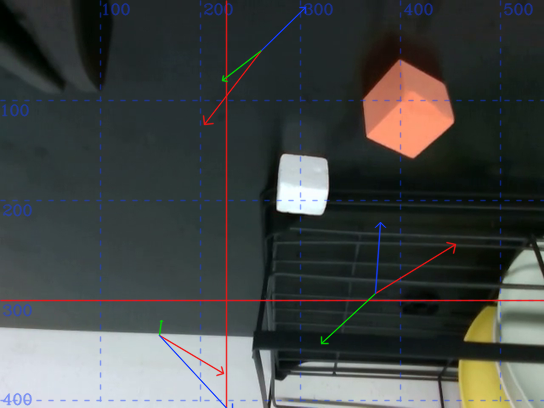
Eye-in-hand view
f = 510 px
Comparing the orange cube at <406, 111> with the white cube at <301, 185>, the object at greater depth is the white cube.
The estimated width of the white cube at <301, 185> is 3 centimetres.
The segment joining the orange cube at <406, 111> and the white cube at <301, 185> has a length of 8 centimetres.
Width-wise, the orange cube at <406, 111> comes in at 4 centimetres.
